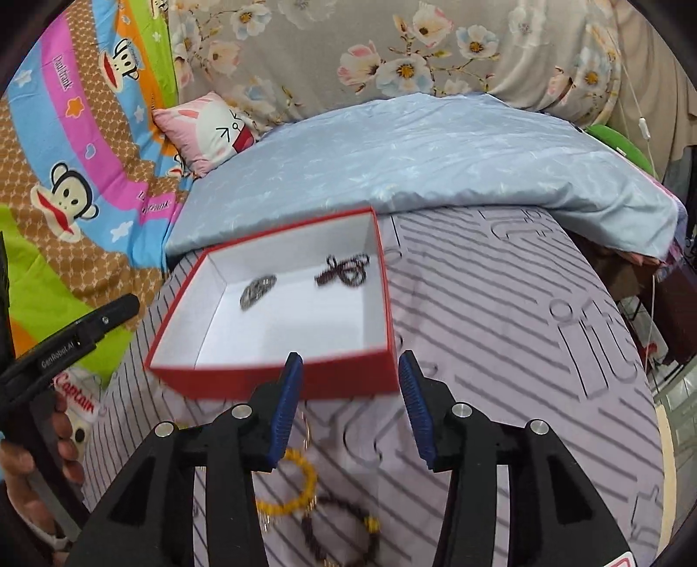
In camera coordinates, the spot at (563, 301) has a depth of 0.209 m.
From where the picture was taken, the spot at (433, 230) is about 0.334 m away.
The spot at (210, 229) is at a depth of 0.435 m.
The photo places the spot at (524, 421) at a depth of 0.154 m.
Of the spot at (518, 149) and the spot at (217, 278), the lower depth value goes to the spot at (217, 278).
